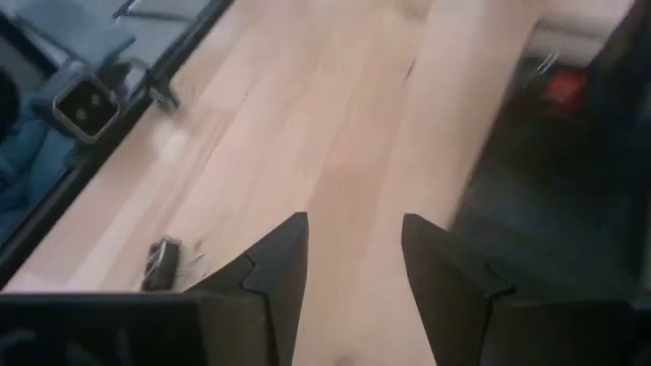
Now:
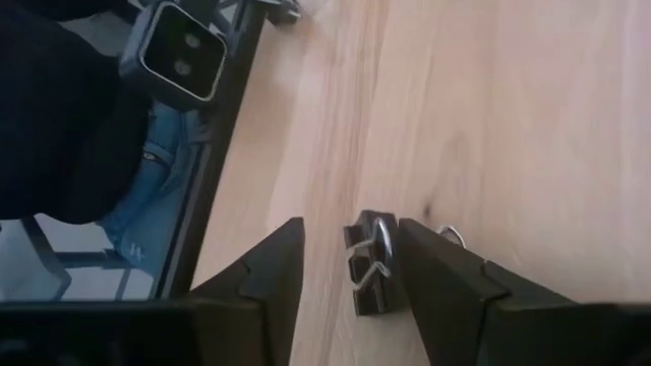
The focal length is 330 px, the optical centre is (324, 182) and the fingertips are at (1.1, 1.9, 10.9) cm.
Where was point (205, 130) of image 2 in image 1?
[80, 158]
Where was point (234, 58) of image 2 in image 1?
[122, 118]
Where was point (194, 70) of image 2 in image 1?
[89, 118]
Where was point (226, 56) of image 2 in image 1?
[117, 115]
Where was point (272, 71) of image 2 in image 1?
[147, 134]
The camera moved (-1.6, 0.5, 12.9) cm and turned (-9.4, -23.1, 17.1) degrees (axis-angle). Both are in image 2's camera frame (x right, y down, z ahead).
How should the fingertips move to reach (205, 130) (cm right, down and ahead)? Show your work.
Match in image 1: (80, 158)
Lens distortion: small, but the point shifts too little to triangulate reliably
Estimated depth ≈ 19.4 cm
Right of the camera = (x - centre x) · depth / focal length = (205 - 324) · 19.4 / 330 = -7.0 cm
Down from the camera = (y - centre y) · depth / focal length = (130 - 182) · 19.4 / 330 = -3.1 cm
From the fingertips = (right, down, depth) - fingertips = (-7.0, -3.1, 19.4) - (1.1, 1.9, 10.9) = (-8.1, -5.0, 8.5) cm
Between the fingers? no
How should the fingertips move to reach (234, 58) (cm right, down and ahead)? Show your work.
Match in image 1: (122, 118)
Lens distortion: small
With the camera's turn undone = (122, 118) rotated by (9.4, 23.1, -17.1) degrees = (255, 111)
Disparity in y = 111 - 58 = 53 px
Pixels from centre = 111 - 182 = -71 px
Depth = (focal length · move down - pixels from centre · move ahead) / disparity = (330 · 0.5 - (-71) · 12.9) / 53 = (165 - (-915.9)) / 53 = 1080.9 / 53 = 20.4 cm
Right of the camera = (x - centre x) · depth / focal length = (234 - 324) · 20.4 / 330 = -5.6 cm
Down from the camera = (y - centre y) · depth / focal length = (58 - 182) · 20.4 / 330 = -7.7 cm
From the fingertips = (right, down, depth) - fingertips = (-5.6, -7.7, 20.4) - (1.1, 1.9, 10.9) = (-6.7, -9.6, 9.5) cm
Between the fingers? no
